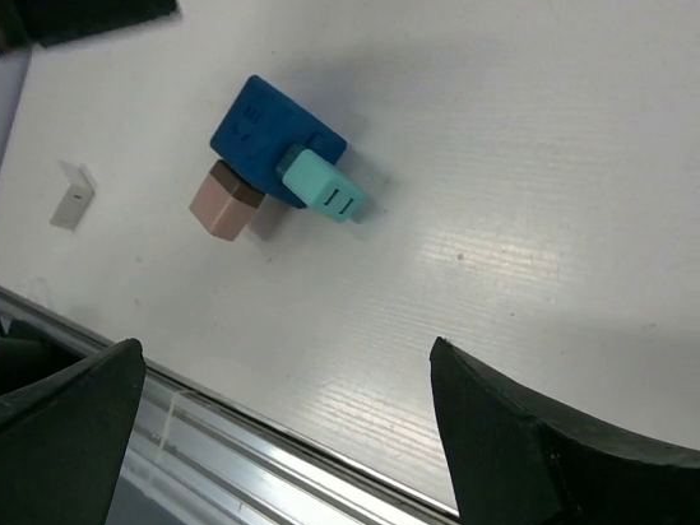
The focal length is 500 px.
**To push the pink plug near (223, 205) out of the shot without it ever being centred, should the camera turn right or left?**
Right

**To drag the pink plug near (223, 205) toward the centre of the photo, which way should it be pulled, left or right?**
Right

